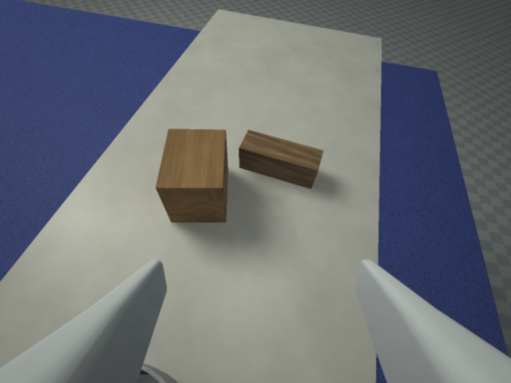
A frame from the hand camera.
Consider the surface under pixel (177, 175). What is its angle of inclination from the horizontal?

0 degrees

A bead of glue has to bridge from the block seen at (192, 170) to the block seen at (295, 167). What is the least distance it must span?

0.5 in

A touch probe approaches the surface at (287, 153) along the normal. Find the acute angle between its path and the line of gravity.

0 degrees

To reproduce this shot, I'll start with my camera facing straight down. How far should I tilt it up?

34 degrees

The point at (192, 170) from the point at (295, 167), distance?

4.6 in

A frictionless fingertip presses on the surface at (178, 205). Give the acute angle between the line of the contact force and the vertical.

90 degrees

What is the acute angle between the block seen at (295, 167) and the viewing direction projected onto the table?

75 degrees

